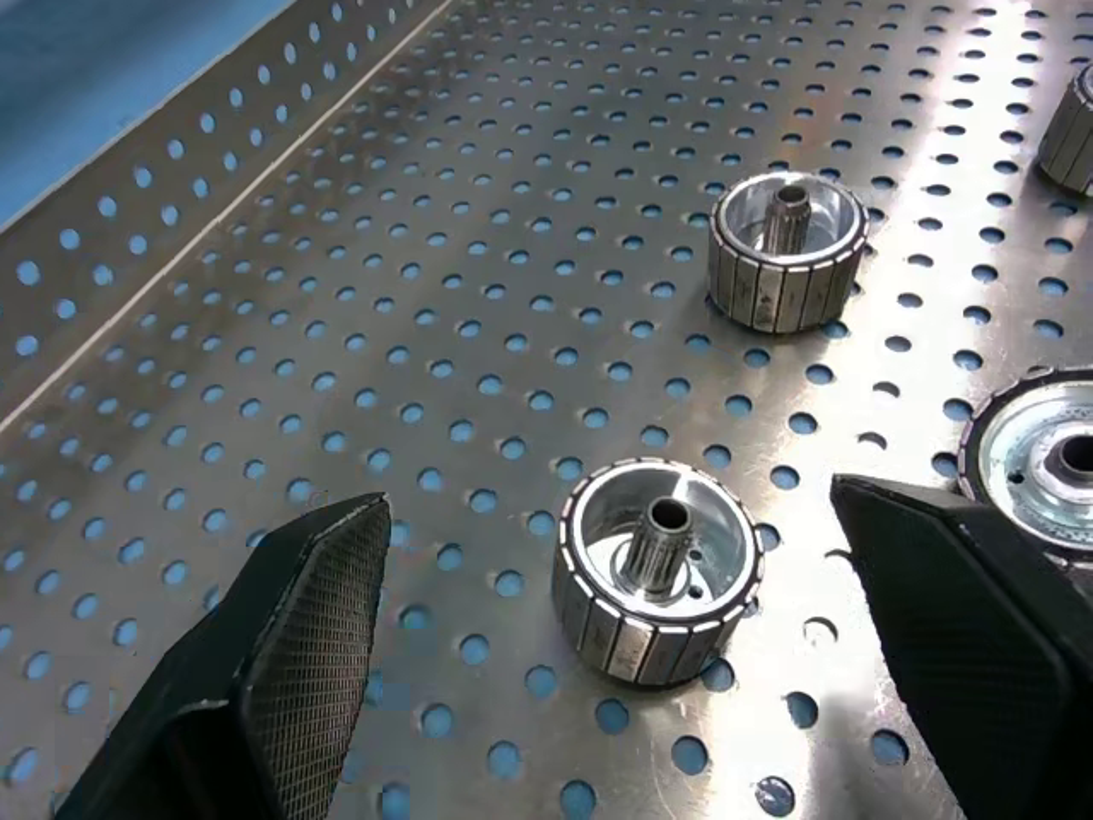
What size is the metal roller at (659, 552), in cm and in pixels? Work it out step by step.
Actual size ≈ 4.2 cm
Opposite edges: (639, 684), (674, 463)
Size in pixels = sqrt((674 - 639)^2 + (684 - 463)^2) = 224 px
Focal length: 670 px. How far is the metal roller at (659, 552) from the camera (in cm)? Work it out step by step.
Distance from the camera = focal length * actual size / size in pixels = 670 * 4.2 / 224 = 12.6 cm
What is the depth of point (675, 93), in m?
0.25
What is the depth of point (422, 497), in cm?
16.3
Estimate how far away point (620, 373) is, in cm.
17.7
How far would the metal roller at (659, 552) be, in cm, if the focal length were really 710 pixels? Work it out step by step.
Distance from the camera = focal length * actual size / size in pixels = 710 * 4.2 / 224 = 13.3 cm
